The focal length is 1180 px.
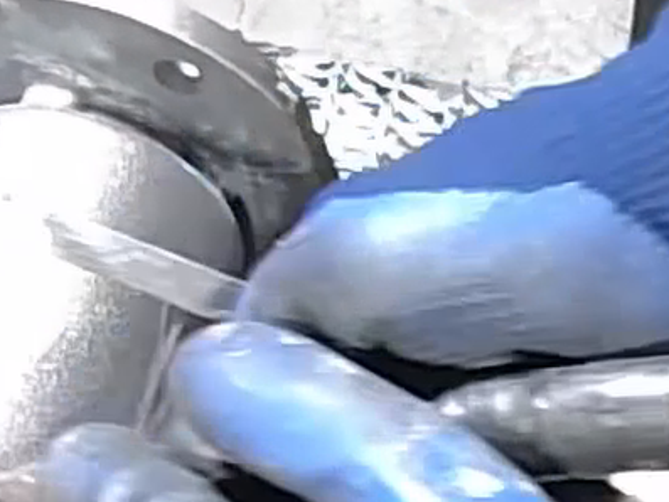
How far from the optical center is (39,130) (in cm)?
39.3

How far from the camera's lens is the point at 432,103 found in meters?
0.583

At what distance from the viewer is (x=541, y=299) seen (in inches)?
8.82

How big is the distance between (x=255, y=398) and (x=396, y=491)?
0.036 m

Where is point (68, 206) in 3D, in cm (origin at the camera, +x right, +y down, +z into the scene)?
(-8.6, -1.4, 37.8)

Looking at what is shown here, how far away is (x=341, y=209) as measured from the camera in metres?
0.238

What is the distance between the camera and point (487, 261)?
223mm

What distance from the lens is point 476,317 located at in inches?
8.87

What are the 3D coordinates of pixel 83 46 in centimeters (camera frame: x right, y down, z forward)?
(-8.5, -6.9, 39.7)

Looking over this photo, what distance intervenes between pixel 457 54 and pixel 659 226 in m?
0.676

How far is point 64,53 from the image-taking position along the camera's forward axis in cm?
40.2

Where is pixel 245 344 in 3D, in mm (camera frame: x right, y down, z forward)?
(-17, 18, 226)

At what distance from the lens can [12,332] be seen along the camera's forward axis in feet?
1.162

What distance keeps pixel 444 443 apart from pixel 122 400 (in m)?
0.178

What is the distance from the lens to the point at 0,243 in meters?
0.368
